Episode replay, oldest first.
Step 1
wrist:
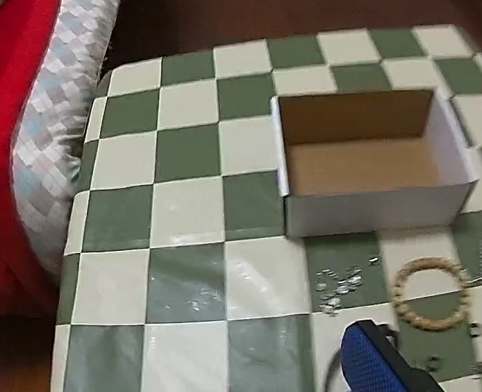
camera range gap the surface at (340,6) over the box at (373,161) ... 37 inches.
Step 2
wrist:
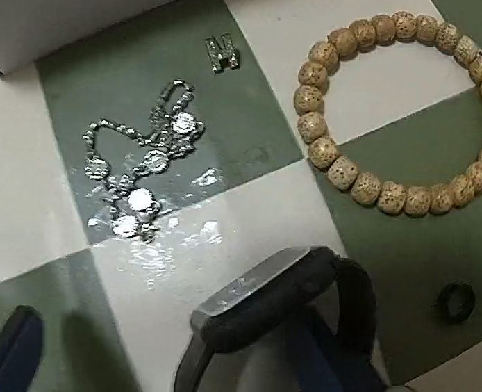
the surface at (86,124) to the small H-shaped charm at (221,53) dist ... 2 inches.
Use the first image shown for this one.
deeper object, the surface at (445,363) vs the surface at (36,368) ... The surface at (36,368).
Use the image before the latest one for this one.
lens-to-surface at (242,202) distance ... 17 inches.
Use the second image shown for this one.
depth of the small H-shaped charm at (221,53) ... 6 inches.
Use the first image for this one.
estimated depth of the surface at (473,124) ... 18 inches.
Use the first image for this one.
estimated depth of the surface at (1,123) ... 19 inches.
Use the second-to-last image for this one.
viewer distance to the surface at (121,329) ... 15 inches.
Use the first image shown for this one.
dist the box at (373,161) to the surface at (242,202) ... 6 inches.
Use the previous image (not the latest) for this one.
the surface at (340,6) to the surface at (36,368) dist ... 57 inches.
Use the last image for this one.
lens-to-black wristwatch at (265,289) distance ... 4 inches.
